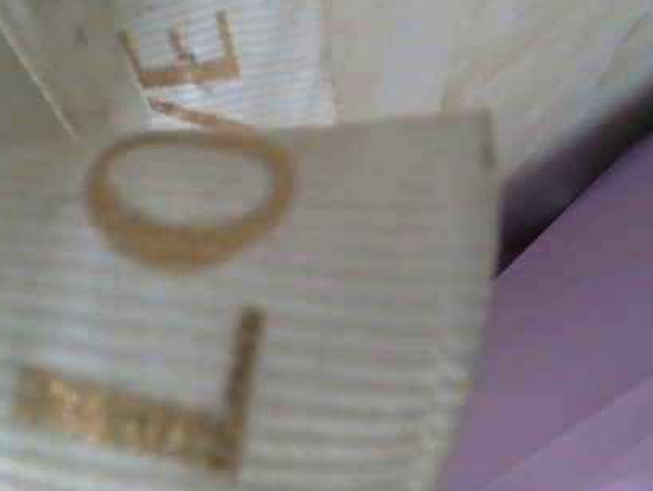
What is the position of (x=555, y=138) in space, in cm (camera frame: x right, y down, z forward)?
(4.9, -2.3, 13.9)

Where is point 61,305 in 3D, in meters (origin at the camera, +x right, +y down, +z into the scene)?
(-0.020, 0.005, 0.046)

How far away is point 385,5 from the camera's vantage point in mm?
69

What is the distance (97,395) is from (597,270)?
12.1cm

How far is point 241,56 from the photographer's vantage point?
62 millimetres

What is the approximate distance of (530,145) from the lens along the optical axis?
13.2 centimetres

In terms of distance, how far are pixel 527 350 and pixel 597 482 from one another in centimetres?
3.1

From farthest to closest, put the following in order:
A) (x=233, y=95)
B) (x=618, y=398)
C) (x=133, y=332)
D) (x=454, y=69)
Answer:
1. (x=618, y=398)
2. (x=454, y=69)
3. (x=233, y=95)
4. (x=133, y=332)

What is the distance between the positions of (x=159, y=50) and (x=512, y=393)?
4.42 inches

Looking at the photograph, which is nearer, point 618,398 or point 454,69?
point 454,69

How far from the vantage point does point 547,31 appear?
3.79 inches

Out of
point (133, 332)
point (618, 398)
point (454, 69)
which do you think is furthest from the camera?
point (618, 398)

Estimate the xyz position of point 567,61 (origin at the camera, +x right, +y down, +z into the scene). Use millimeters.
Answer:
(40, -31, 109)

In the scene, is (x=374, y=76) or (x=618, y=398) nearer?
(x=374, y=76)

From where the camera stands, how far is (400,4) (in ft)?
0.23

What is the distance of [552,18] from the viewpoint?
94 mm

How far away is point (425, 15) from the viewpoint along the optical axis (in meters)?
0.07

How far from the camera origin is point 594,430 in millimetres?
134

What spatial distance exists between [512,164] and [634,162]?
0.129 feet

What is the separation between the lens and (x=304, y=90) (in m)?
0.07

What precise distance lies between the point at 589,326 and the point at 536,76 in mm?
58

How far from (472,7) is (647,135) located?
0.349 ft
